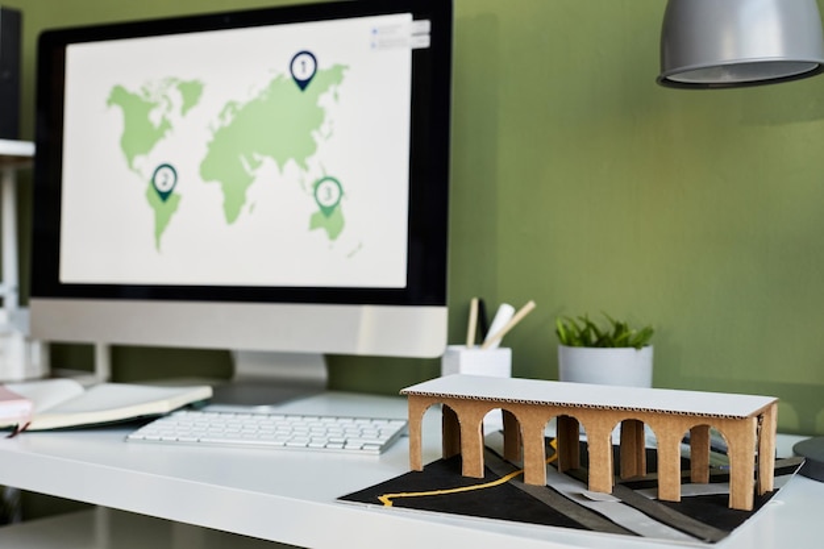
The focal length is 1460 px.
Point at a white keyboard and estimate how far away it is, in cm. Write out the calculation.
Position in the image: (271, 431)
Edges: (132, 433), (400, 433)
Size in pixels = 400 - 132 = 268 px
True size ~ 26.7 cm
Distance = focal length * true size / size in pixels = 1460 * 26.7 / 268 = 145.5 cm
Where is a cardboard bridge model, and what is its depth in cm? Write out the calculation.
Position in the image: (599, 428)
Edges: (410, 412), (773, 446)
Size in pixels = sqrt((773 - 410)**2 + (446 - 412)**2) = 365 px
True size ~ 30.1 cm
Distance = focal length * true size / size in pixels = 1460 * 30.1 / 365 = 120.4 cm
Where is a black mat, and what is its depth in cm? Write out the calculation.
Position in the image: (558, 503)
Edges: (345, 495), (756, 511)
Size in pixels = sqrt((756 - 345)**2 + (511 - 495)**2) = 411 px
True size ~ 32.8 cm
Distance = focal length * true size / size in pixels = 1460 * 32.8 / 411 = 116.5 cm
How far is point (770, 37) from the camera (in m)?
1.34
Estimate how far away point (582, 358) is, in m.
1.54
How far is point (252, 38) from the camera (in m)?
1.72
